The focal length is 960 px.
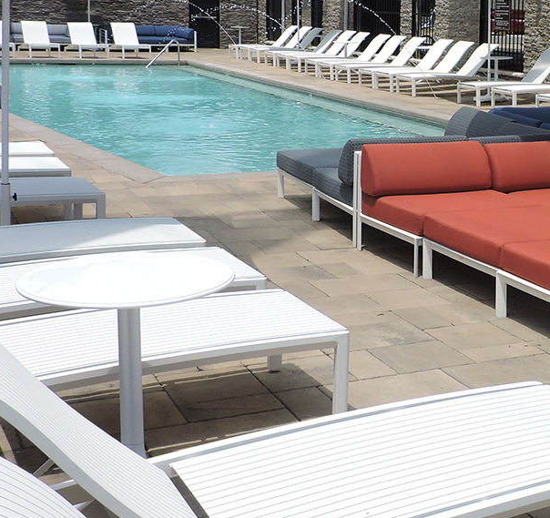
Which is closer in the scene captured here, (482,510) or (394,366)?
(482,510)

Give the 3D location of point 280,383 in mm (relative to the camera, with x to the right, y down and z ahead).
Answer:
(28, 502, 3949)

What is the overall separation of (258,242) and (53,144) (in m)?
4.51

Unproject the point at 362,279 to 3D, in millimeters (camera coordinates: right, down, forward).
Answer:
(497, 111, 5403)

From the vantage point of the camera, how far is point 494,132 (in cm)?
673

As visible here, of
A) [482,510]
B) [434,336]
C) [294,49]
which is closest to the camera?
[482,510]

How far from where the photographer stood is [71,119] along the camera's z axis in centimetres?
1436

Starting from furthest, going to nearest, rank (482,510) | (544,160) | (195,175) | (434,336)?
(195,175) → (544,160) → (434,336) → (482,510)

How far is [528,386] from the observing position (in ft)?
9.81

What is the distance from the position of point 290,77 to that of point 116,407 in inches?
594

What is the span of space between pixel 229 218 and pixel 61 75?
1494cm

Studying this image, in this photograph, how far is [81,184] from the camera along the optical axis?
6.09m

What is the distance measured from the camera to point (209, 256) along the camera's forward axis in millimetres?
4183

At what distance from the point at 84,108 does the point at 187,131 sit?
3.15m

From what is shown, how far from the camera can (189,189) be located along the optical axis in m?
7.72

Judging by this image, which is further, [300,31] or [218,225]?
[300,31]

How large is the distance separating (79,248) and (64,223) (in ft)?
1.86

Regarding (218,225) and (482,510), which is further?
(218,225)

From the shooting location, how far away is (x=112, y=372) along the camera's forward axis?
10.4 ft

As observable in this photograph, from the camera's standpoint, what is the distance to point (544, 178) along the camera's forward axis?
20.3ft

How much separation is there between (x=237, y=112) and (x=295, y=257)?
9.35m

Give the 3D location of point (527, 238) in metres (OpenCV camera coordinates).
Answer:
(1.27, -0.10, 4.73)

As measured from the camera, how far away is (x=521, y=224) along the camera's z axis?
5.06 metres
